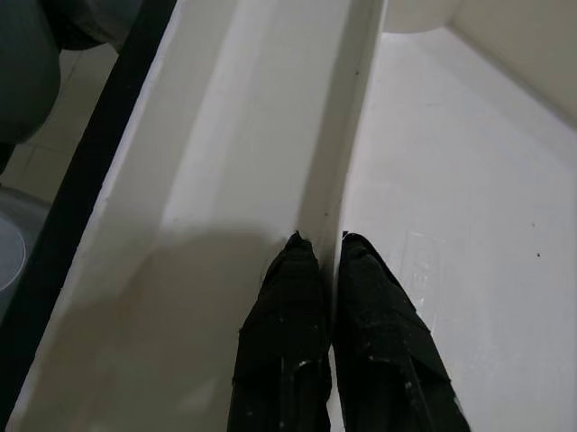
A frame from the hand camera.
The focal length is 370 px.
Tell me the distance from the viewpoint to point (294, 118).
Options: 142 mm | 265 mm
142 mm
Tell me the distance from the viewpoint to point (173, 194).
Options: 258 mm | 122 mm
122 mm
Tell me the distance from the viewpoint to point (249, 171).
Options: 211 mm | 54 mm | 134 mm | 85 mm
134 mm
